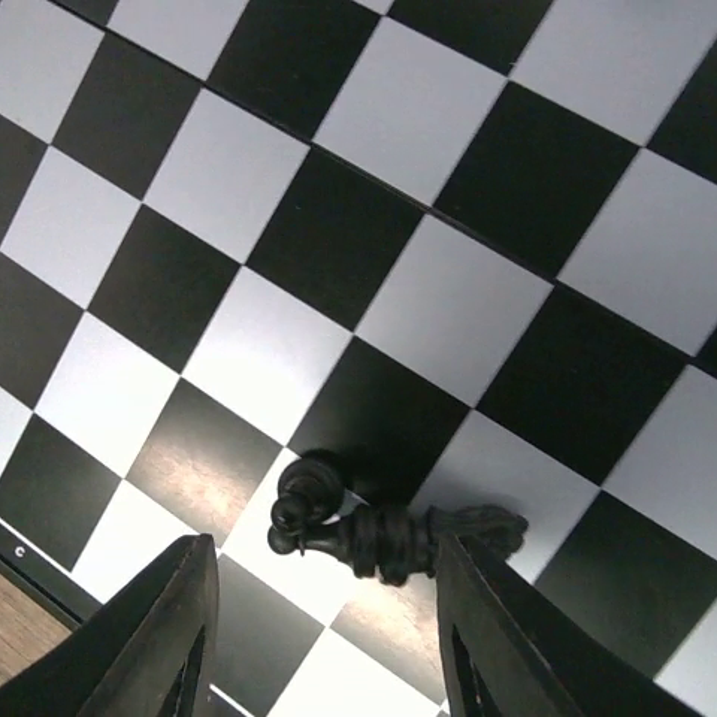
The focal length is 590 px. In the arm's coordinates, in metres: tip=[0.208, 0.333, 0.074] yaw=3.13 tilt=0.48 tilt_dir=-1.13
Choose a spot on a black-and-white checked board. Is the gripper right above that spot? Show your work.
Black-and-white checked board: at (463, 245)
Going straight down, the gripper lands at: (355, 521)
Gap right in the image ~ 0.022 m
Gap up in the image ~ 0.059 m
Image right, in the arm's axes = (cos(yaw), sin(yaw)) = (cos(3.13), sin(3.13)) = (-1.000, 0.012)
Image up, in the arm's axes = (-sin(yaw), cos(yaw)) = (-0.012, -1.000)
Move = gap right * image right + gap up * image up = 0.022 * (-1.000, 0.012) + 0.059 * (-0.012, -1.000) = (-0.023, -0.059) m
Target = tip + move = (0.208, 0.333) + (-0.023, -0.059) = (0.185, 0.274) m
Distance to move = sqrt((-0.023)**2 + (-0.059)**2) = 0.063 m
Lined up (within 0.02 m)? 0.063 >= 0.02, so no
